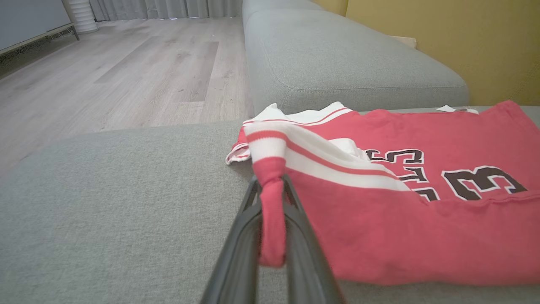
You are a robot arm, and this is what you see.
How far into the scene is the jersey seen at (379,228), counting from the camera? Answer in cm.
The camera is separated from the jersey seen at (379,228) by 12.5 cm.

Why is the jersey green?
It isn't green; it's red.

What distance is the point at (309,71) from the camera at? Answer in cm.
From the viewpoint of this photo, the point at (309,71) is 49.2 cm away.

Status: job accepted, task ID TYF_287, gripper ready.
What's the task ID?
The task ID is TYF_287.

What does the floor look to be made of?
Light wood or wood-look planks

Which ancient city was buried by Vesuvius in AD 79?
Pompeii

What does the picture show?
A gripper holds part of a red jersey with white trim on a grey upholstered seat, with a pale wood-look floor behind.

